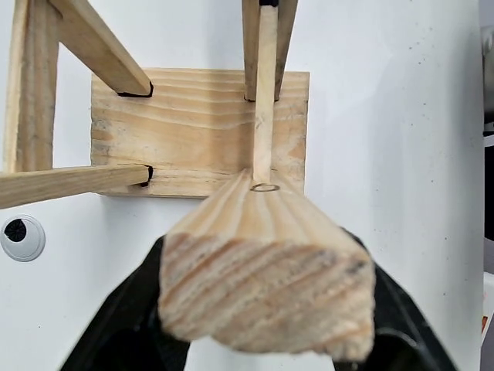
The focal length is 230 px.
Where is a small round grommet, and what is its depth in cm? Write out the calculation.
Position in the image: (17, 236)
Endpoints: (22, 215), (22, 261)
Span in the image = 261 − 215 = 46 px
Real span ≈ 5.7 cm
Distance from the camera = focal length × real span / span in the image = 230 × 5.7 / 46 = 28.5 cm
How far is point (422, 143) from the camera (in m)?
0.271
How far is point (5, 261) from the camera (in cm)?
28.1
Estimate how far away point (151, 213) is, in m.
0.275
